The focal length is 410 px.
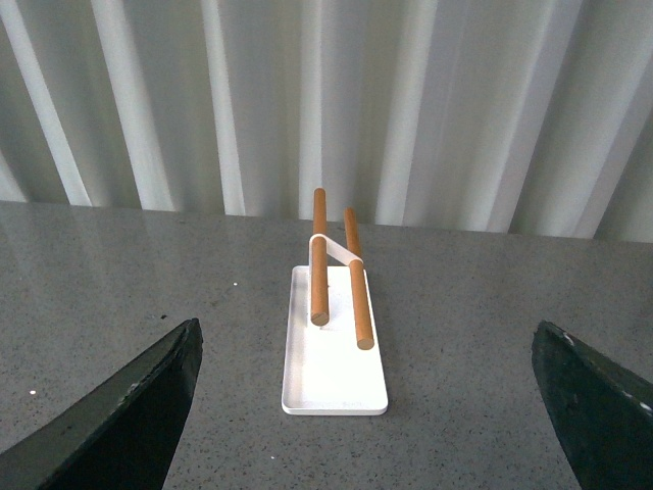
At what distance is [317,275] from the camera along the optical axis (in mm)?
367

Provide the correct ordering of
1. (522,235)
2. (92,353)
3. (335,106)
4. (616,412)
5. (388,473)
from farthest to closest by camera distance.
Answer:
(522,235) > (335,106) > (92,353) > (388,473) > (616,412)

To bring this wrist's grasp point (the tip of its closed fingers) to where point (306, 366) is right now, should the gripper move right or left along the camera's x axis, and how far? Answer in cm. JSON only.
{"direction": "left", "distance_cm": 3.1}

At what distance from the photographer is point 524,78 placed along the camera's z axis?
58.9 centimetres

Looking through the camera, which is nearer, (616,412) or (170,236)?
(616,412)

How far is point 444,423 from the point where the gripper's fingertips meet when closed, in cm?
34.7

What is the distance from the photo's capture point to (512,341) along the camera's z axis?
0.500 meters

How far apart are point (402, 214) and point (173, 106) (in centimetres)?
42.8

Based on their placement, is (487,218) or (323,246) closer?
(323,246)

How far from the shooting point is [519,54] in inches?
22.89

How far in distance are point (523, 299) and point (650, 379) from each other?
16.4cm

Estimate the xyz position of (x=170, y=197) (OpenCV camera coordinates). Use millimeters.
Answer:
(-282, -97, 736)

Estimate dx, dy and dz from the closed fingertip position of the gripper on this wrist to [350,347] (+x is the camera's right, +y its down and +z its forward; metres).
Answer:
(0.019, 0.091, 0.374)

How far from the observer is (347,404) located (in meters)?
0.409

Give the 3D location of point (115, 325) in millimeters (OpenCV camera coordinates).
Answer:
(-257, 90, 494)

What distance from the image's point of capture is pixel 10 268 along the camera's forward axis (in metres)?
0.583

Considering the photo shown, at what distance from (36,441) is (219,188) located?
0.724 meters

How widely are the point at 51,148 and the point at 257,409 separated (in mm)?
614

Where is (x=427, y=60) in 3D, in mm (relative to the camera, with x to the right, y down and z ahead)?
(142, -268, 571)

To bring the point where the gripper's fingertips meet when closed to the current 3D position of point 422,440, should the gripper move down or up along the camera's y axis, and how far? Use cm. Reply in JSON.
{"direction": "down", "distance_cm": 15.6}

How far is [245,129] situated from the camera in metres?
0.655

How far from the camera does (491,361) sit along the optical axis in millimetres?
469

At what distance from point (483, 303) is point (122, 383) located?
552 millimetres

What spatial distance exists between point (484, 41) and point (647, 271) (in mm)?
449

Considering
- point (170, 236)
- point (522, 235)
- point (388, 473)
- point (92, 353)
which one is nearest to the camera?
point (388, 473)

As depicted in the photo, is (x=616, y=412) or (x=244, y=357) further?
(x=244, y=357)

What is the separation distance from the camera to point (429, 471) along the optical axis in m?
0.354
